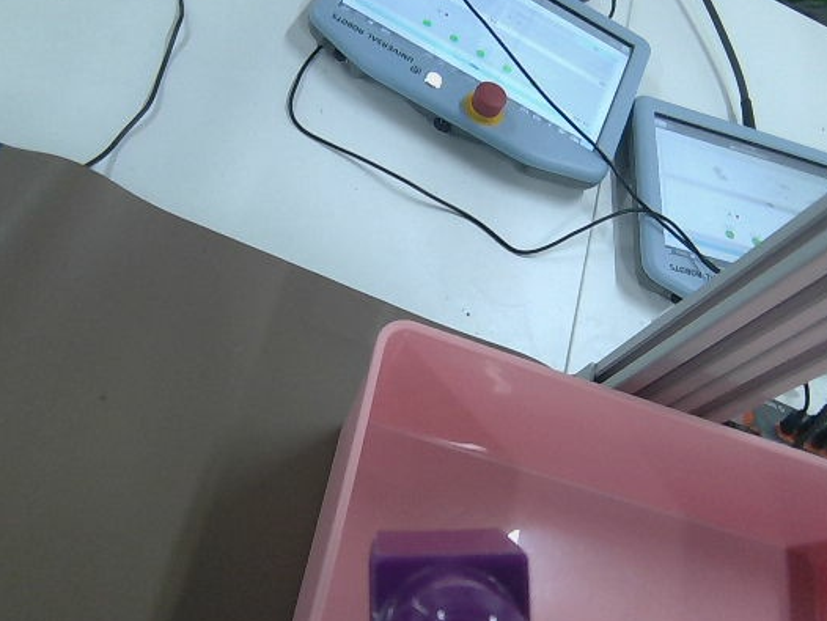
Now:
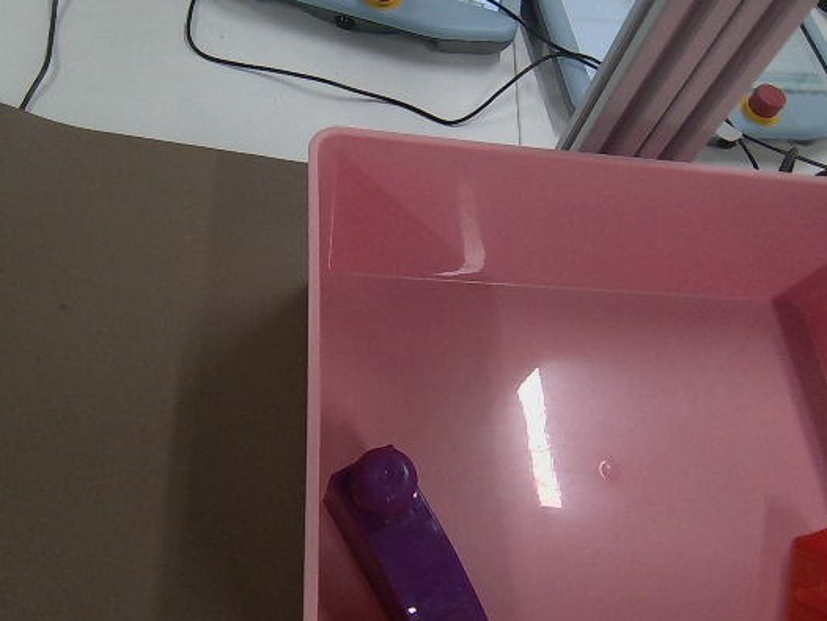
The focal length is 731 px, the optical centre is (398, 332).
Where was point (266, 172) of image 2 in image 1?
[329, 297]
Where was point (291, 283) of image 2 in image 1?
[325, 422]
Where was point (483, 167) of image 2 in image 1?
[538, 386]
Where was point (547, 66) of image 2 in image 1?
[627, 218]
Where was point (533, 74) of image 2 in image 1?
[611, 223]
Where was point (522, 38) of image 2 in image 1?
[610, 183]
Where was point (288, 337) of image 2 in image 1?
[307, 478]
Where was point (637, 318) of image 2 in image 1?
[649, 535]
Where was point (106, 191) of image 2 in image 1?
[172, 284]
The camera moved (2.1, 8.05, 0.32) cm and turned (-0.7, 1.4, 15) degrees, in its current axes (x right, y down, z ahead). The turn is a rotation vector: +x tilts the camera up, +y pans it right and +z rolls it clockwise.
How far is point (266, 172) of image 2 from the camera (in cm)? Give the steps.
Match in image 1: (329, 297)
Lens distortion: small
Without the rotation = (329, 297) rotated by (0.7, -1.4, -15) degrees = (303, 309)
Shift in y = 309 - 172 = 137 px
Pixels from centre = 309 - 332 = -23 px
Depth = (focal length * move down - pixels from centre * move ahead) / shift = (731 * 8.05 - (-23) * 0.32) / 137 = (5884.55 - (-7.36)) / 137 = 5891.91 / 137 = 43.0 cm
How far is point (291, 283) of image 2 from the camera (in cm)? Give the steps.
Match in image 1: (325, 422)
Lens distortion: small
Without the rotation = (325, 422) rotated by (0.7, -1.4, -15) degrees = (332, 431)
Shift in y = 431 - 283 = 148 px
Pixels from centre = 431 - 332 = 99 px
Depth = (focal length * move down - pixels from centre * move ahead) / shift = (731 * 8.05 - 99 * 0.32) / 148 = (5884.55 - 31.68) / 148 = 5852.87 / 148 = 39.5 cm
